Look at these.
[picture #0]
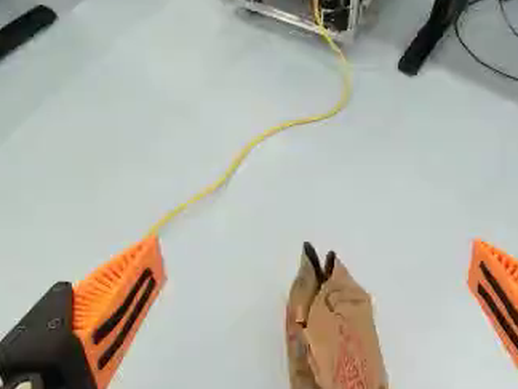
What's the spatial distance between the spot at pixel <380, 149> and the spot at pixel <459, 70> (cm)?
41.1 centimeters

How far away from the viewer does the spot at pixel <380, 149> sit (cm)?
102.7 centimeters

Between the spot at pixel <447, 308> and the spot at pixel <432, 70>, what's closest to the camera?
the spot at pixel <447, 308>

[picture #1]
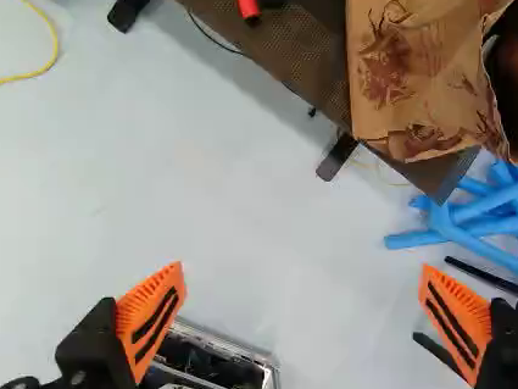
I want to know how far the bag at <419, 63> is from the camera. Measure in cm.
36.0 centimeters

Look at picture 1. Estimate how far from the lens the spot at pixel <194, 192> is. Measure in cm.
113.5 centimeters

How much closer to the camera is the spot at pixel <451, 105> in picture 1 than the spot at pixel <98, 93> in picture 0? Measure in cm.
99.2 centimeters

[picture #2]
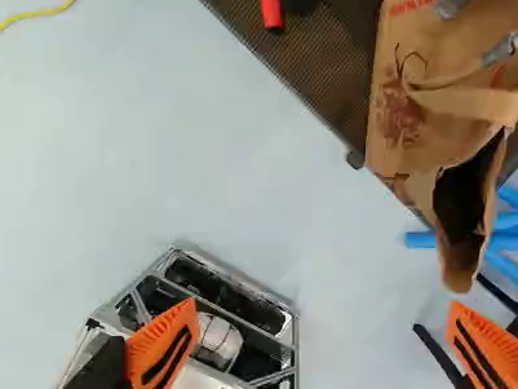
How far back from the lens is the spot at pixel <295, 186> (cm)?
119.2 centimeters

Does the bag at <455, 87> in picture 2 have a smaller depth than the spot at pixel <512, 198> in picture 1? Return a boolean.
true

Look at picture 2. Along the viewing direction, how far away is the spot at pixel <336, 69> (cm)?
49.0 centimeters

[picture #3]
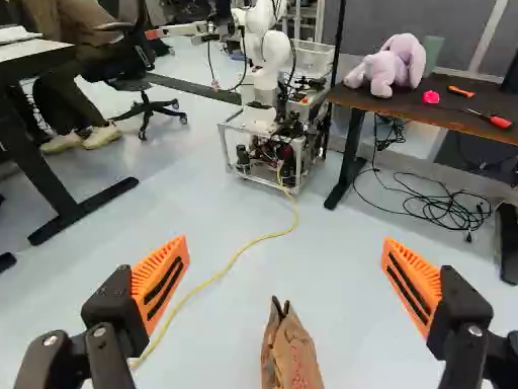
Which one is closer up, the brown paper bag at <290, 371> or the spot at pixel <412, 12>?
the brown paper bag at <290, 371>

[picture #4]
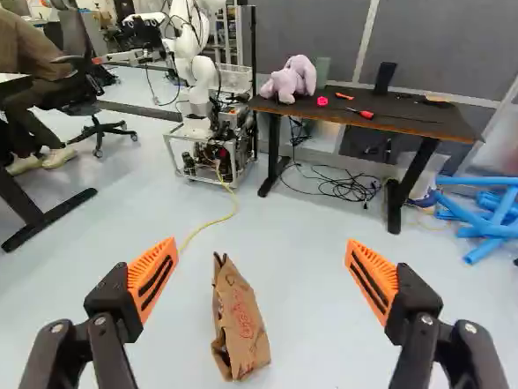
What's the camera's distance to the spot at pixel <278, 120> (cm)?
138.0 centimeters

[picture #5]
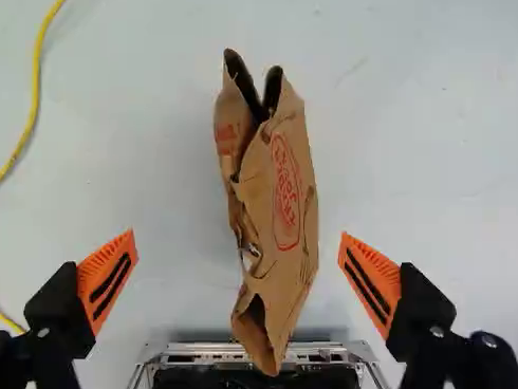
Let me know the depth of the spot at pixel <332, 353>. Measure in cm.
62.3 centimeters

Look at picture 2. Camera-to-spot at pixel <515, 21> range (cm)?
24.3 centimeters

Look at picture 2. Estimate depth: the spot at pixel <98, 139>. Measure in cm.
123.6 centimeters

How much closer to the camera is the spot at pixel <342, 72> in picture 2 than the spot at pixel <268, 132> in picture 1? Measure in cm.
64.2 centimeters

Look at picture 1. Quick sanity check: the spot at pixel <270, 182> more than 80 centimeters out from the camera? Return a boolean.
true

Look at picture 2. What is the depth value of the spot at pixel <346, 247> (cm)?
121.4 centimeters

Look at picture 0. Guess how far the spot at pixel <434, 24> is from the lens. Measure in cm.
111.9 centimeters

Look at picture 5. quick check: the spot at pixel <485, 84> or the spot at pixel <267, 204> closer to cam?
the spot at pixel <267, 204>

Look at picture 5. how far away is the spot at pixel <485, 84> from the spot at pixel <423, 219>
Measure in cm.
31.2 centimeters

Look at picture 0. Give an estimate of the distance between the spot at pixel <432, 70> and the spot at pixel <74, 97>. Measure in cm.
111.3 centimeters

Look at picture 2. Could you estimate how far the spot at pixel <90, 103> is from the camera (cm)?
121.5 centimeters

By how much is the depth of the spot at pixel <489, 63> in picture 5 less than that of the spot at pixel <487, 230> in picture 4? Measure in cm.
56.8 centimeters

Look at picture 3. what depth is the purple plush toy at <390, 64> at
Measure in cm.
90.2 centimeters

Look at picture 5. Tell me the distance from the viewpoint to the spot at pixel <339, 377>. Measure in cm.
58.6 centimeters

